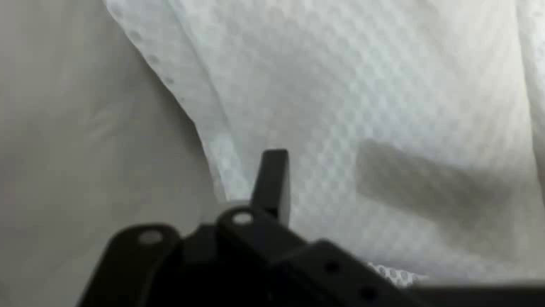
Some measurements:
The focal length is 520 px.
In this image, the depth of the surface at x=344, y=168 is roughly 206 mm.
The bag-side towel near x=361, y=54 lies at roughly 175 mm from the camera.
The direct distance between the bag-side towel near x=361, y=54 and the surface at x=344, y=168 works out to 50 mm.
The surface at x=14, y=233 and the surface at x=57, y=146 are 46 mm apart.
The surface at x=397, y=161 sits 189 mm from the camera.
